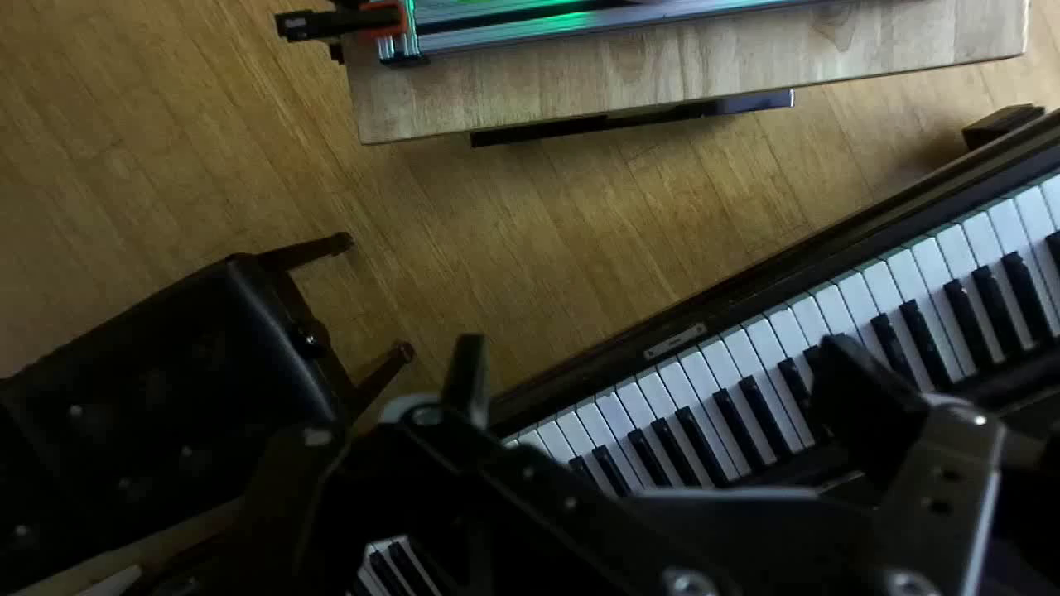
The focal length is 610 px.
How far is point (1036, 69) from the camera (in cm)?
117.4
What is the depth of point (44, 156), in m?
1.450
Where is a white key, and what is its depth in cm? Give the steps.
Pixel: (701, 377)
Edge pixels: (686, 349), (748, 472)
Apparent size = √((748 - 686)² + (472 - 349)²) = 138 px
Physical size ≈ 14.7 cm
Distance from the camera = focal length · physical size / apparent size = 610 · 14.7 / 138 = 65.0 cm
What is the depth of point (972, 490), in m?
0.089
